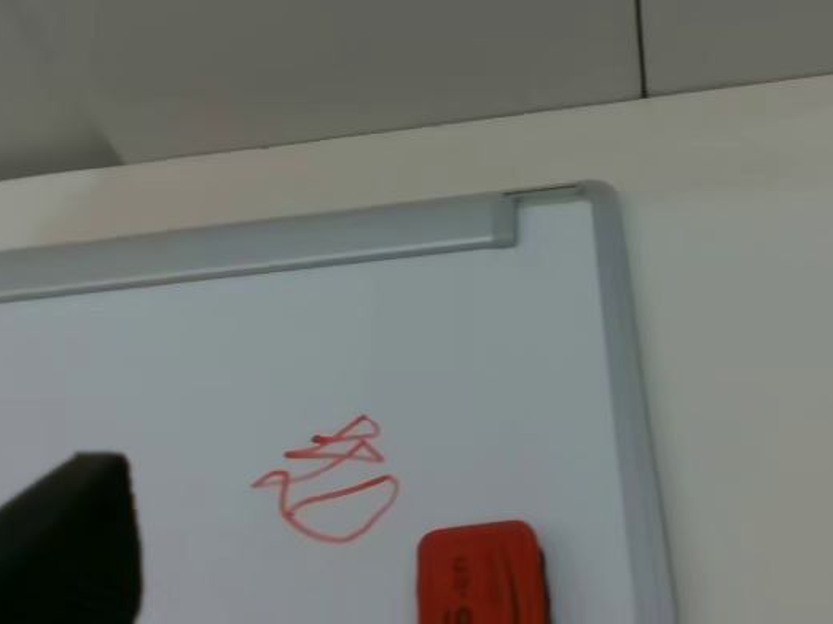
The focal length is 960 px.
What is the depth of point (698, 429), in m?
0.492
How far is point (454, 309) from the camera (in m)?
0.577
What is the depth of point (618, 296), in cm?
55.9
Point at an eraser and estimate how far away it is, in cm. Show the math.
Pixel: (481, 572)
Endpoints: (418, 572), (543, 572)
Apparent span = 543 - 418 = 125 px
Physical span ≈ 5.7 cm
Depth = focal length * physical span / apparent span = 960 * 5.7 / 125 = 43.8 cm
